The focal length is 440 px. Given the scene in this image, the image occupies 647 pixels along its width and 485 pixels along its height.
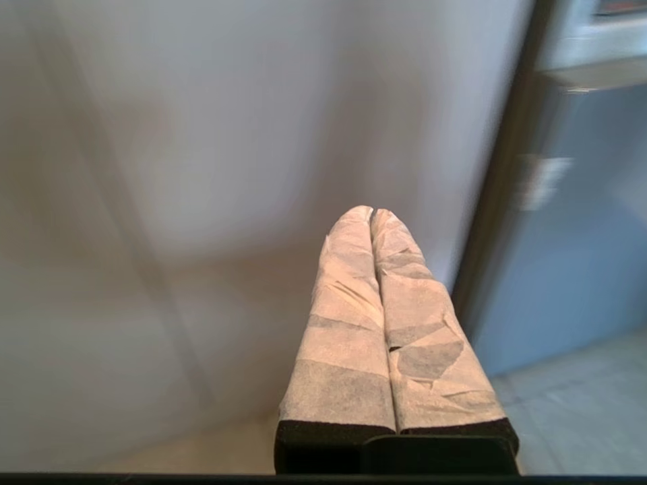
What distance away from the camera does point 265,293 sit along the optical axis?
2.462ft

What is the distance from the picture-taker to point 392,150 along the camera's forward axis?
2.040 feet

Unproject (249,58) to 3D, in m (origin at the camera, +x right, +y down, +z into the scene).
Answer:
(-0.080, -0.198, 0.480)

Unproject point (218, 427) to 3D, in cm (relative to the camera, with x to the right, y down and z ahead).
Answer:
(-24.6, 42.6, 102.4)

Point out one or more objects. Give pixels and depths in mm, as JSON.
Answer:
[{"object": "pale cabinet panel", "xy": [135, 169], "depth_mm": 530}, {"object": "blue-grey fridge door", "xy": [586, 269], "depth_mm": 856}, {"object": "tiled floor", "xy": [627, 417], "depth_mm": 1037}]

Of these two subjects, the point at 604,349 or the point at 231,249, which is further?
the point at 604,349

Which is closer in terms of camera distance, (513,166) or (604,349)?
(513,166)

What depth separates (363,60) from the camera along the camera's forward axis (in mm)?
519

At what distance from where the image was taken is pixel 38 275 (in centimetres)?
59.1

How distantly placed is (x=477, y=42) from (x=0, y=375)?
84.0cm

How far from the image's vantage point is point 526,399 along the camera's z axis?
1.073m

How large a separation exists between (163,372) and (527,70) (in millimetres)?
776

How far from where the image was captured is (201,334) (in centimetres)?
77.6

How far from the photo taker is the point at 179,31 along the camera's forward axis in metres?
0.442

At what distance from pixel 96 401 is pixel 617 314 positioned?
45.51 inches

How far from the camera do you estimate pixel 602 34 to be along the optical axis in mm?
578

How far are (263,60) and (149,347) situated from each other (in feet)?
1.708

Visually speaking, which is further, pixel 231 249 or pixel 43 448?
pixel 43 448
